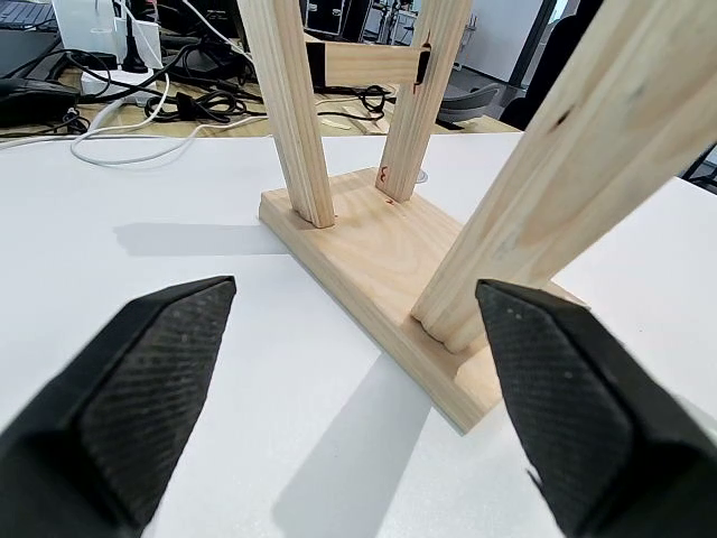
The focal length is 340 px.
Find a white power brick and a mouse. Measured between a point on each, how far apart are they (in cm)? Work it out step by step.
White power brick: pixel (93, 84), depth ~ 42.3 cm
Mouse: pixel (28, 101), depth ~ 35.6 cm
Difference in the image plane ~ 5.8 cm
Depth difference = 42.3 - 35.6 = 6.7 cm
Straight-line distance = sqrt(difference in the image plane**2 + depth difference**2) = sqrt(5.8**2 + 6.7**2) = 8.9 cm
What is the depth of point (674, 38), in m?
0.09
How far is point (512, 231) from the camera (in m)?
0.14
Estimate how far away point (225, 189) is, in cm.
32.1
